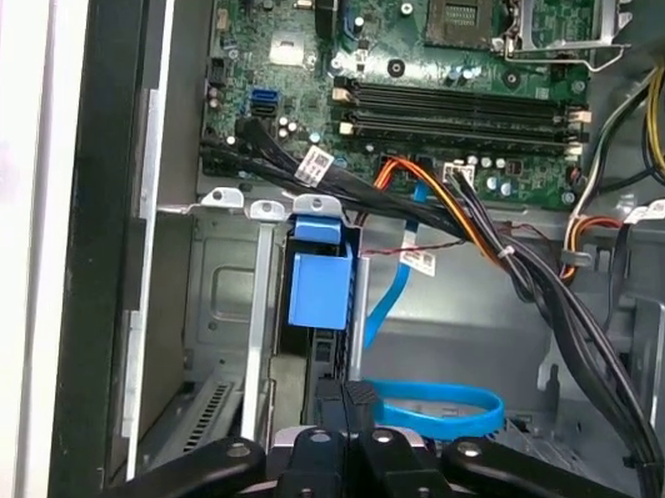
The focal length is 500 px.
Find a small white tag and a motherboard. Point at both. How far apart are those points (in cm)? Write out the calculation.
Small white tag: pixel (318, 162), depth: about 24.8 cm
Motherboard: pixel (418, 33), depth: about 32.0 cm
Gap in the image plane: about 11.3 cm
Depth gap = 32.0 - 24.8 = 7.2 cm
Straight-line distance = sqrt(gap in the image plane^2 + depth gap^2) = sqrt(11.3^2 + 7.2^2) = 13.4 cm
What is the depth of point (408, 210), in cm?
26.3
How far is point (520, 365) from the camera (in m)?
0.336
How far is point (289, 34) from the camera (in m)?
0.319
